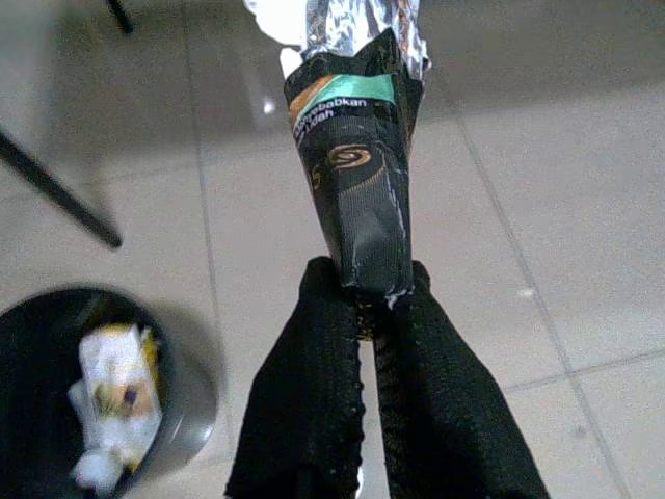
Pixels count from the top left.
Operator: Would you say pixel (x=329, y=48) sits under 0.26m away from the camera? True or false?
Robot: true
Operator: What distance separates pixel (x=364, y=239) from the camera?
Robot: Pixel (x=364, y=239) sits about 8.2cm away.
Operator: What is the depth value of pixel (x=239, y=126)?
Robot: Looks like 89.8cm.
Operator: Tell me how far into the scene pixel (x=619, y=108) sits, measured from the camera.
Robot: I'd estimate 88.5cm.
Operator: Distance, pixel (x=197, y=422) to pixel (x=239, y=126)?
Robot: My estimate is 58.6cm.
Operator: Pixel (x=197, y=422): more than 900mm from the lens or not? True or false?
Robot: false
